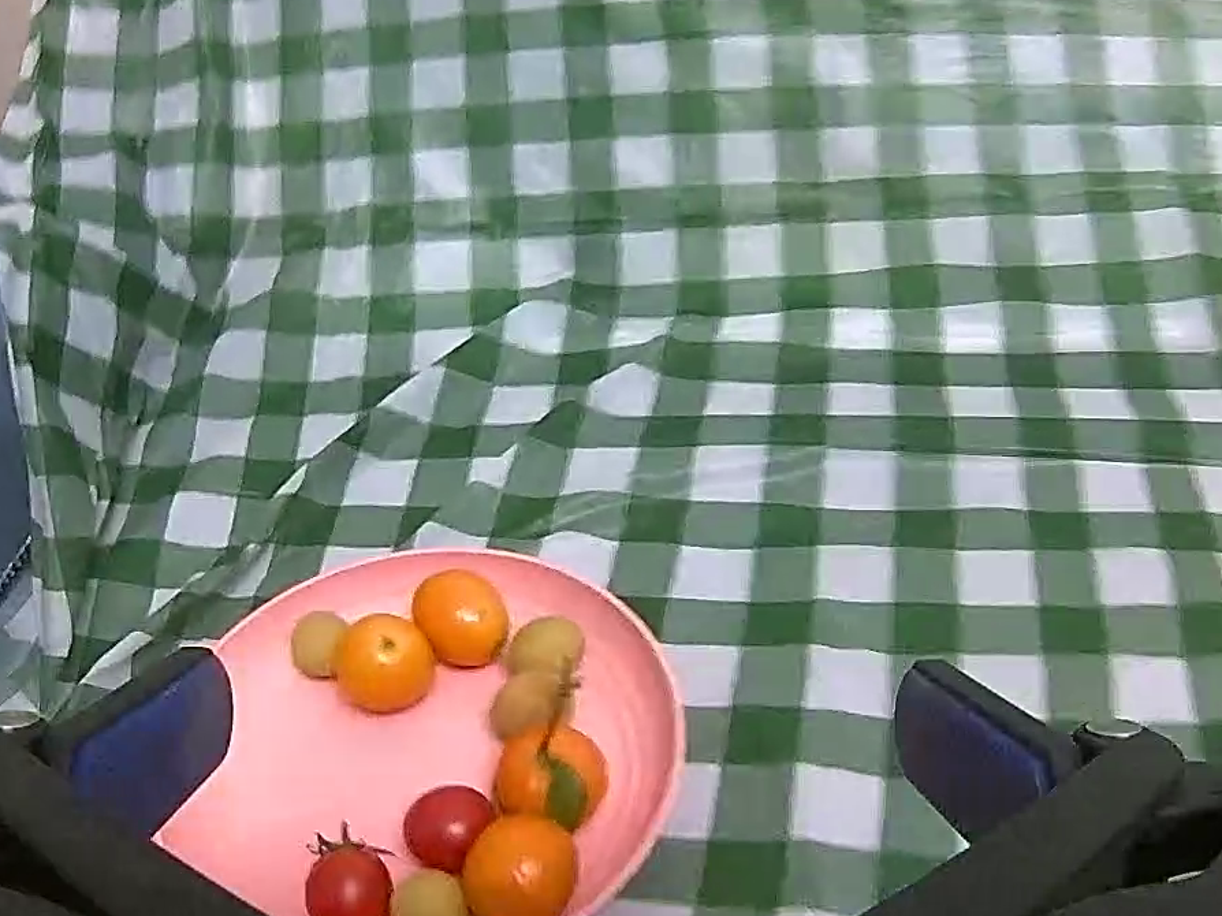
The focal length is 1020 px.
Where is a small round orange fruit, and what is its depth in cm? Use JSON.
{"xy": [382, 663], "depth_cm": 37.6}
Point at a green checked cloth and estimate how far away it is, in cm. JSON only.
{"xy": [997, 133], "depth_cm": 54.3}
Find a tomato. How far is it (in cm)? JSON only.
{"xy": [442, 823], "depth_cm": 31.7}
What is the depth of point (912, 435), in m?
0.473
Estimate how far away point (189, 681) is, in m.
0.120
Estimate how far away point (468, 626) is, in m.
0.392
